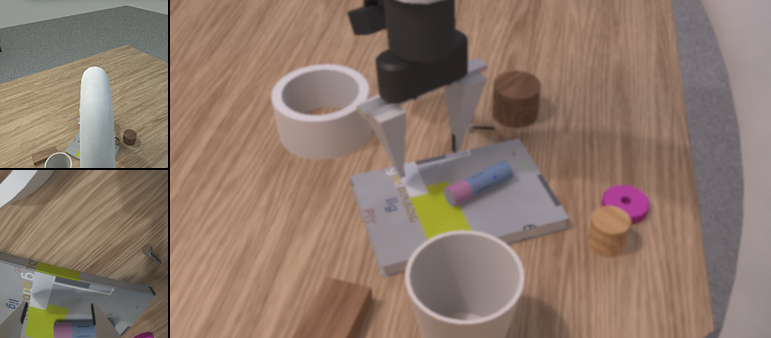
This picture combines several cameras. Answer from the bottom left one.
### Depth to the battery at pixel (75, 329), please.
Approx. 13.8 cm

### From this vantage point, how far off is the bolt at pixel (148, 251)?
Approx. 12.3 cm

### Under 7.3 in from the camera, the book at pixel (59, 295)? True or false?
True

